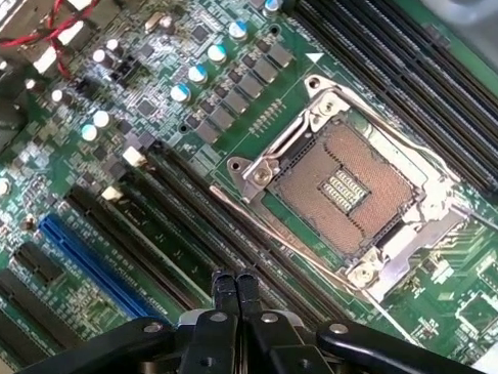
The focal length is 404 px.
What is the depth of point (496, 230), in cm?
19.5
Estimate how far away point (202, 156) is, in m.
0.206
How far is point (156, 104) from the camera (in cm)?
20.6
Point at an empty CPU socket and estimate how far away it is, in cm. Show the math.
Position in the image: (349, 184)
Edge pixels: (300, 147), (386, 230)
Span in pixels = √((386 − 300)² + (230 − 147)²) = 120 px
Physical span ≈ 5.9 cm
Depth = focal length × physical span ÷ span in pixels = 404 × 5.9 ÷ 120 = 19.9 cm
